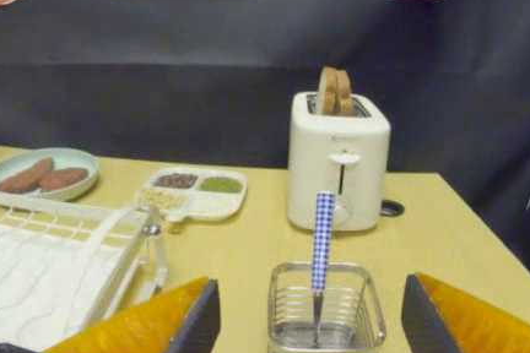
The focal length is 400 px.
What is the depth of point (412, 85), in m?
0.826
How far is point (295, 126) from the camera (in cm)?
47.9
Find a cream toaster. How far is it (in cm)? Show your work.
Location: (336, 166)
Opposite edges: (289, 160), (385, 165)
Apparent size = √((385 - 289)² + (165 - 160)²) = 96 px
Real size ≈ 11.8 cm
Distance = focal length · real size / apparent size = 400 · 11.8 / 96 = 49.2 cm
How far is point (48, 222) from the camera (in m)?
0.417
